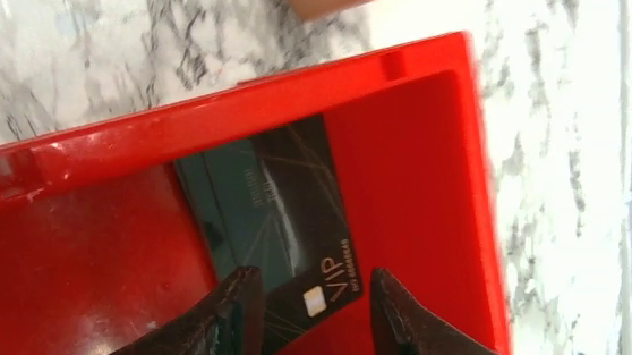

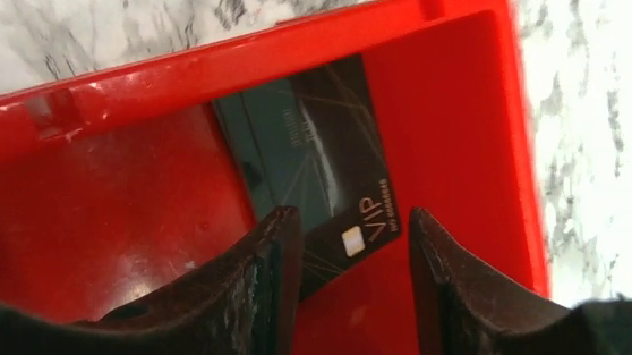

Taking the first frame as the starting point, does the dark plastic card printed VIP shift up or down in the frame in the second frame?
Up.

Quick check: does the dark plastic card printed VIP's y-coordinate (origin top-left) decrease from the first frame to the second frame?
Yes.

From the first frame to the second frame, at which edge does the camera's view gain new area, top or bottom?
Bottom.

